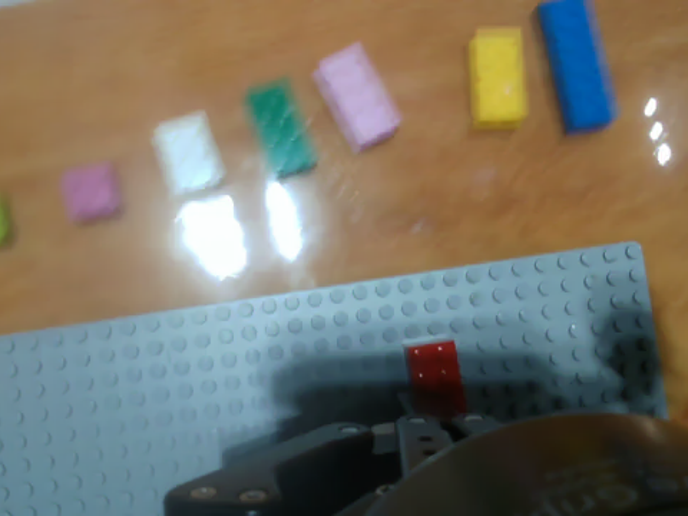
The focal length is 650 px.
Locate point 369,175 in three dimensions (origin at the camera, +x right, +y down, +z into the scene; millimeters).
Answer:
(9, -29, 231)

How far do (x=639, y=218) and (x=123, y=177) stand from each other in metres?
0.183

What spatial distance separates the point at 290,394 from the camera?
0.221 meters

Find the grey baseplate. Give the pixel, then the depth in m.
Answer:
[131,416], 0.216 m

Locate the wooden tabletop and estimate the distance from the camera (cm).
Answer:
(16, 86), 22.2 cm

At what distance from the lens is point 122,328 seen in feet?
0.714

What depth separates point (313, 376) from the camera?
0.222 metres

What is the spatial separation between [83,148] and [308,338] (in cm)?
10.3

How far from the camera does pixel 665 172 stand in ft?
0.788

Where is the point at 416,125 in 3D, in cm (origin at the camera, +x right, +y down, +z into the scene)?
(2.6, -4.7, 23.3)

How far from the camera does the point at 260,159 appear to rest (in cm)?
22.7

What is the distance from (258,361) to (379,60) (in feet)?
0.377

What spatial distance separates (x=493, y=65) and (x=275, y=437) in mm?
148

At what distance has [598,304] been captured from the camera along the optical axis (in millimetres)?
232

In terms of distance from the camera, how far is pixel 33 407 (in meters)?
0.213

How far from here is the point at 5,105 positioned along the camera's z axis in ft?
0.725
